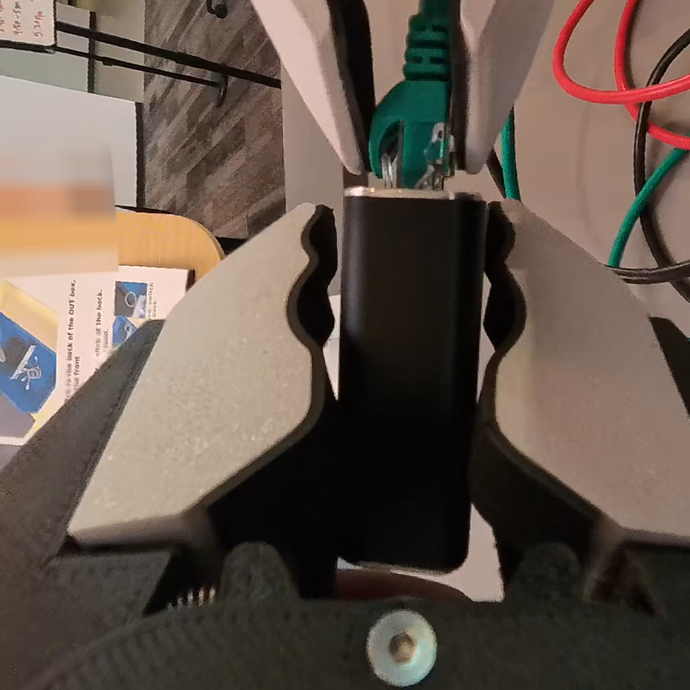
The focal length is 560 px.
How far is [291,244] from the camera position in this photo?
0.359 ft

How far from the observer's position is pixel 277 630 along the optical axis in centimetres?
5.6

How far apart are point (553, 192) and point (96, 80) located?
561.0 cm

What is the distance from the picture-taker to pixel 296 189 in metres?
0.672

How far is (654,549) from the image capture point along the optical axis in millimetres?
61

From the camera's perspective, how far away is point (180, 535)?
0.068 metres

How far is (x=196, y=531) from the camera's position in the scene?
0.068 metres

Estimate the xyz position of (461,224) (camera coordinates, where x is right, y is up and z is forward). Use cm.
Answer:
(1.7, 1.8, 7.7)

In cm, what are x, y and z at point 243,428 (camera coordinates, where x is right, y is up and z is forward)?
(-1.3, -1.0, 7.8)

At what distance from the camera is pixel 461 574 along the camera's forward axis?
17.62 inches

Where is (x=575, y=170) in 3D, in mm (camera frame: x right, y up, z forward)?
(146, 111, 329)

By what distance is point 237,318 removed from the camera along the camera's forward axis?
0.094 meters

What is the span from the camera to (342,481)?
3.59 inches
